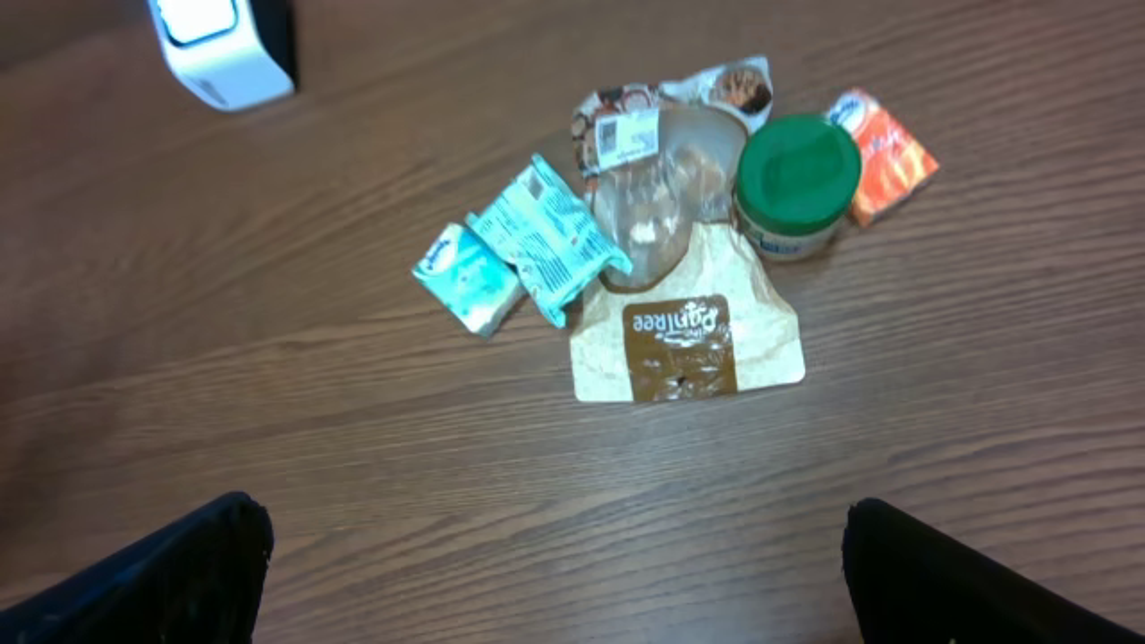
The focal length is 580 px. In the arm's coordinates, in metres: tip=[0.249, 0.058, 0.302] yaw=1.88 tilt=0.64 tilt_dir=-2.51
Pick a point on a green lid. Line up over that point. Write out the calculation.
Green lid: at (800, 161)
Spot straight below the gripper: (674, 449)
Gap right in the image ≈ 0.079 m
Gap up in the image ≈ 0.161 m
Image right, in the arm's axes = (cos(yaw), sin(yaw)) = (cos(1.88), sin(1.88)) = (-0.304, 0.953)
Image up, in the arm's axes = (-sin(yaw), cos(yaw)) = (-0.953, -0.304)
Move = gap right × image right + gap up × image up = 0.079 × (-0.304, 0.953) + 0.161 × (-0.953, -0.304) = (-0.177, 0.026) m
New position = tip + move = (0.249, 0.058) + (-0.177, 0.026) = (0.072, 0.084) m
Length of the move = √((-0.177)² + 0.026²) = 0.179 m
Lined up to begin with (within 0.02 m)? 0.179 ≥ 0.02, so no
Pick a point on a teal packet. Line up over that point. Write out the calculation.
Teal packet: at (539, 229)
Spot straight below the gripper: (674, 449)
Gap right in the image ≈ -0.090 m
Gap up in the image ≈ 0.155 m
Image right, in the arm's axes = (cos(yaw), sin(yaw)) = (cos(1.88), sin(1.88)) = (-0.304, 0.953)
Image up, in the arm's axes = (-sin(yaw), cos(yaw)) = (-0.953, -0.304)
Move = gap right × image right + gap up × image up = -0.090 × (-0.304, 0.953) + 0.155 × (-0.953, -0.304) = (-0.120, -0.133) m
New position = tip + move = (0.249, 0.058) + (-0.120, -0.133) = (0.129, -0.075) m
Length of the move = √((-0.120)² + (-0.133)²) = 0.179 m
Lined up to begin with (within 0.02 m)? 0.179 ≥ 0.02, so no
